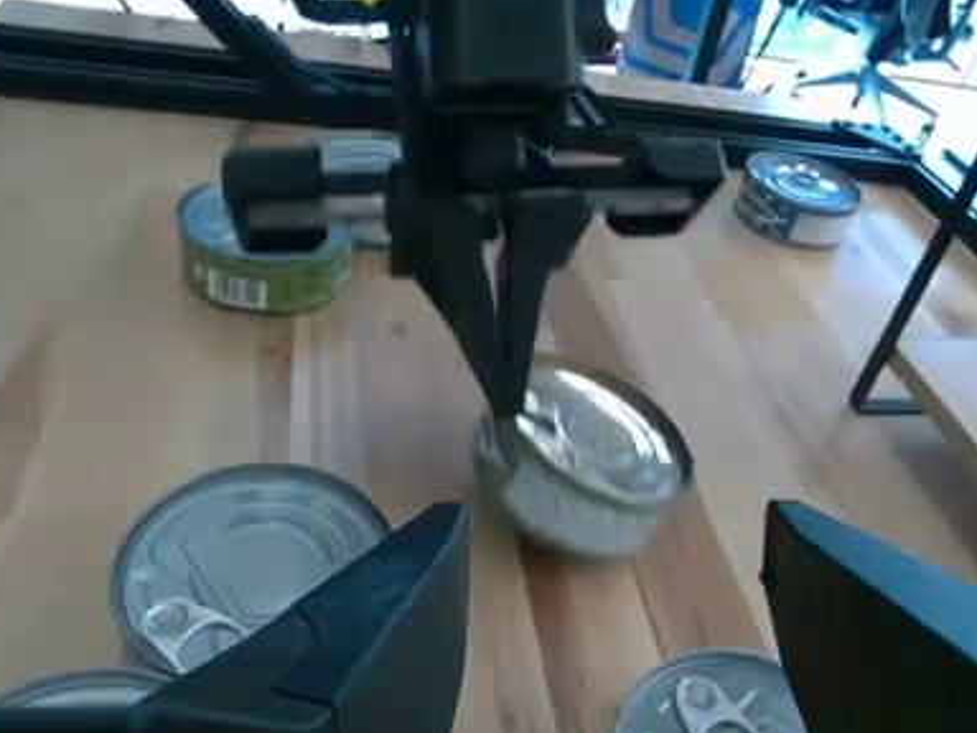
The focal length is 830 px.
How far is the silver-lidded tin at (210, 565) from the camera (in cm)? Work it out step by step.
True size ≈ 8.0 cm
Opposite edges: (123, 630), (329, 477)
Size in the image = √((329 − 123)² + (630 − 477)²) = 257 px
Depth = focal length × true size ÷ size in the image = 830 × 8.0 ÷ 257 = 25.8 cm
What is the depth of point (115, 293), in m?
0.39
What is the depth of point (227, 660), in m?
0.06
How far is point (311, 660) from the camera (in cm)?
6.4
